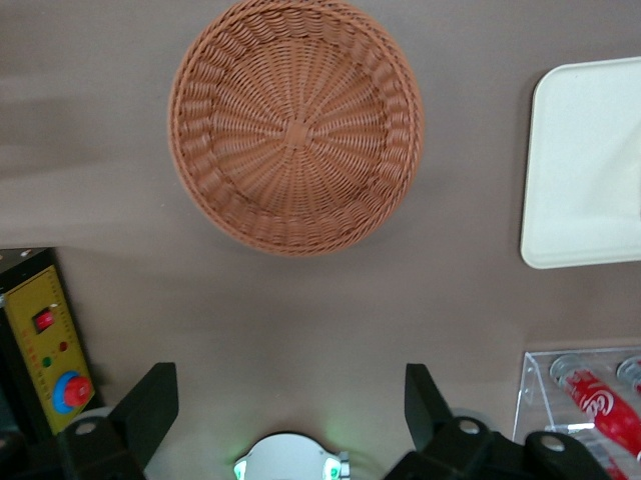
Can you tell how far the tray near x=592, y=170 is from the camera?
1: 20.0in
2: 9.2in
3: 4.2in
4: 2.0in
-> 1
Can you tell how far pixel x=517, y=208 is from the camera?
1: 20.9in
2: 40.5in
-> 1
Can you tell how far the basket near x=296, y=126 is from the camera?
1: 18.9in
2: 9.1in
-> 1
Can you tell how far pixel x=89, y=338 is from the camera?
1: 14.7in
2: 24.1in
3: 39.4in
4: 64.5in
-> 2
